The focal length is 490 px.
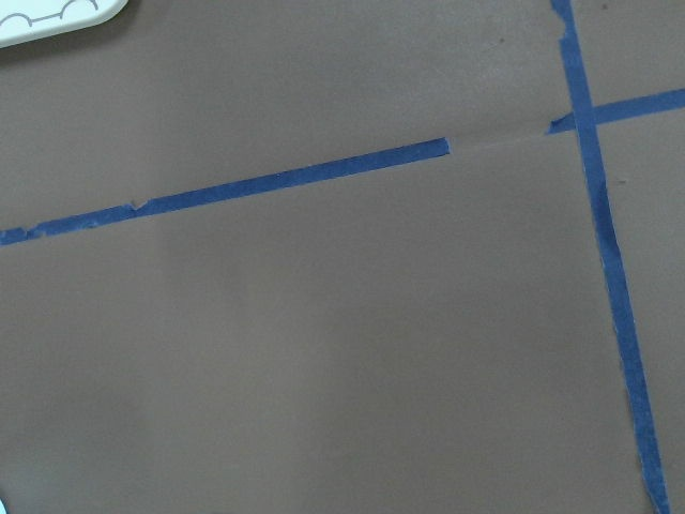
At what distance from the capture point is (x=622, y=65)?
0.862 feet

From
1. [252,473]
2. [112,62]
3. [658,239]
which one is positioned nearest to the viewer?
[658,239]

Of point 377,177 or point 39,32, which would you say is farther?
point 39,32

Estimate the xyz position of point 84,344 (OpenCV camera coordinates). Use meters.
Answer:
(-0.164, 0.056, 0.313)

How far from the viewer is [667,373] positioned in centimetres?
25.2

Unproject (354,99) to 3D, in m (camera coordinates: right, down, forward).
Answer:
(0.006, -0.091, 0.288)

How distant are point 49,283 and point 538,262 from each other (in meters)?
0.30

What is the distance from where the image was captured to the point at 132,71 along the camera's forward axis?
315mm

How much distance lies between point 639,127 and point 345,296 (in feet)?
0.59

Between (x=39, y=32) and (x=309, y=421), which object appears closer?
(x=309, y=421)

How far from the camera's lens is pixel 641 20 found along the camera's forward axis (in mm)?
262

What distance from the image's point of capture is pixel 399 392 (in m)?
0.28

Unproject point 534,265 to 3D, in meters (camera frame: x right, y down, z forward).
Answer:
(0.103, 0.005, 0.266)

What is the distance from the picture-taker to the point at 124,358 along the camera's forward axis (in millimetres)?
307

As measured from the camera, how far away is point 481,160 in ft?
0.90

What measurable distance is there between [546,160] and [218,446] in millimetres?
248

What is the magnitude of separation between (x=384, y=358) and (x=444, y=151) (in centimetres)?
12.1

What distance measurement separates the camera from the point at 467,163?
27.5 centimetres

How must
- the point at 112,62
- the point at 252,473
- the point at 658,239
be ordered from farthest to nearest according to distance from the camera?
the point at 112,62, the point at 252,473, the point at 658,239

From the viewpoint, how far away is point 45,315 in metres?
0.32

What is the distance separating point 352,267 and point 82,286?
17.4cm

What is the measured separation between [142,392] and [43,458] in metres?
0.08

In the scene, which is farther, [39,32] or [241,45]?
[39,32]
